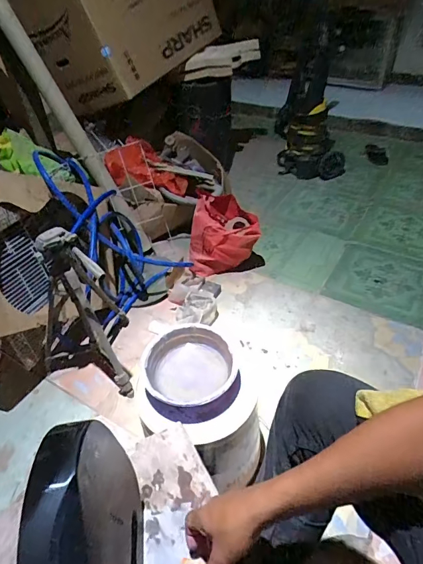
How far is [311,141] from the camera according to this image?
2.016m

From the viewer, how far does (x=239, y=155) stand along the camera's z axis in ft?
8.482

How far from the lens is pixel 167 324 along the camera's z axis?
138.6 cm

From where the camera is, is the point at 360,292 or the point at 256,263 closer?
the point at 360,292

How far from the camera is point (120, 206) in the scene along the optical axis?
155.3cm

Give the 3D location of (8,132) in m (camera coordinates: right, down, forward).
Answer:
(-0.819, -0.605, 1.574)

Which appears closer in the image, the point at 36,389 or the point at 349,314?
the point at 36,389

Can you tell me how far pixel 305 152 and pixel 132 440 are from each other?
1.596m

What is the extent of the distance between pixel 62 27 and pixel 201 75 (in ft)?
1.995

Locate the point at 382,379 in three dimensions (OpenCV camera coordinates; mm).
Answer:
(530, 301, 1207)

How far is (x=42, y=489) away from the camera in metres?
0.350

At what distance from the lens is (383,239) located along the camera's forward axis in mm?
1698

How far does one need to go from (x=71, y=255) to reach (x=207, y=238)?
1.936 feet

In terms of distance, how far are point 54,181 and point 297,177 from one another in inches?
50.79

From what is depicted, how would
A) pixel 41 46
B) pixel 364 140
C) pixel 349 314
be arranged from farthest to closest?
pixel 364 140 > pixel 41 46 > pixel 349 314

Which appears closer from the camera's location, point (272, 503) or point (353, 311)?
point (272, 503)

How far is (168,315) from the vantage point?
4.658ft

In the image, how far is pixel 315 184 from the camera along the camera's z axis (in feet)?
6.696

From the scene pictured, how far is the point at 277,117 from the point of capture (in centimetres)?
222.6

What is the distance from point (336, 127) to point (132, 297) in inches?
58.94

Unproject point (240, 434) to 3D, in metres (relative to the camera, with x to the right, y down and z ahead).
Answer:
(0.059, 0.314, 0.801)

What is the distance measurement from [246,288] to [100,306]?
551mm

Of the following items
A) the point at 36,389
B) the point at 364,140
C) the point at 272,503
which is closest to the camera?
the point at 272,503
